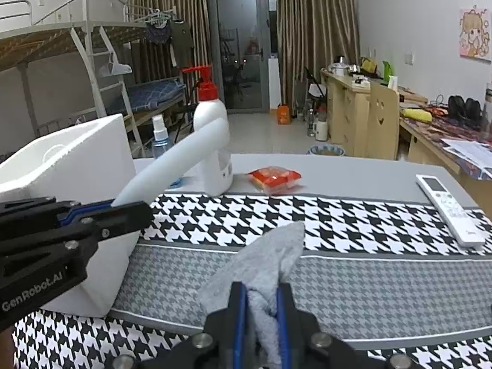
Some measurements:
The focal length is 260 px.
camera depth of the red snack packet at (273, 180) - 39.4 cm
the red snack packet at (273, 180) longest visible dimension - 7.6 cm
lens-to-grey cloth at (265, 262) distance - 13.2 cm
